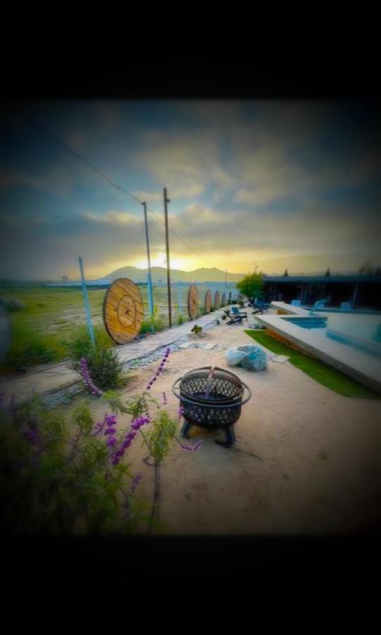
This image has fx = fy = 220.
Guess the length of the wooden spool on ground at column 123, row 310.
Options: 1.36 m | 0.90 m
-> 1.36 m
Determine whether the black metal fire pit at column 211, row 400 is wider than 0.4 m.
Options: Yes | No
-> Yes
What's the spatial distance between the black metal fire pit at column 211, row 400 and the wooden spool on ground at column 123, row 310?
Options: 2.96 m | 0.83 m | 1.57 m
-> 2.96 m
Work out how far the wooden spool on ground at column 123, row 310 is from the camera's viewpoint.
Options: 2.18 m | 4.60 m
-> 4.60 m
